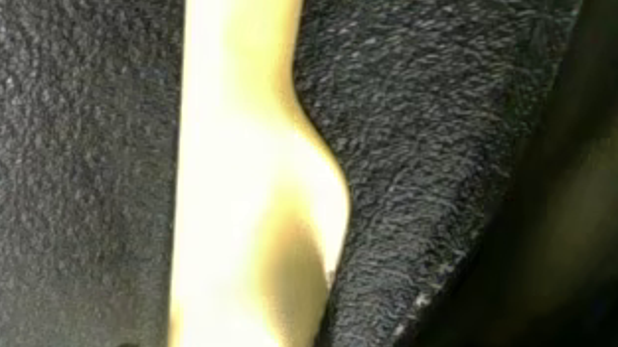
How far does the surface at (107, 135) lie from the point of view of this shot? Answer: around 0.080 meters
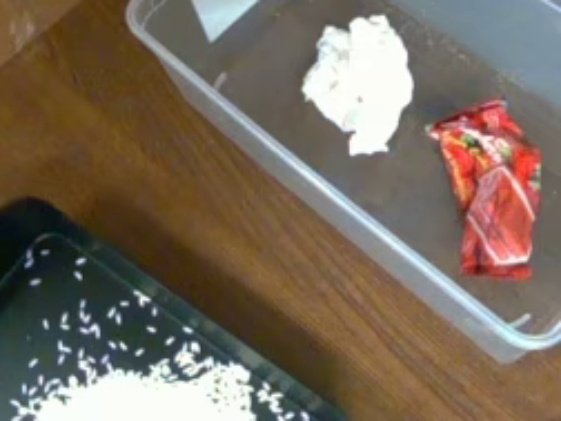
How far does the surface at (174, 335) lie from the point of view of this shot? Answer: around 0.450 meters
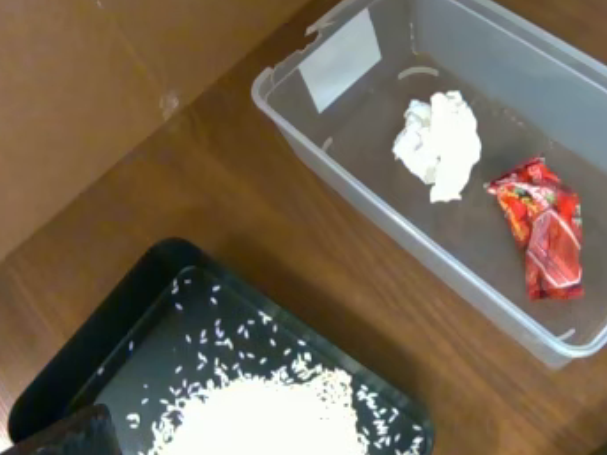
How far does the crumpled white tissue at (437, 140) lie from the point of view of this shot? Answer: around 0.459 meters
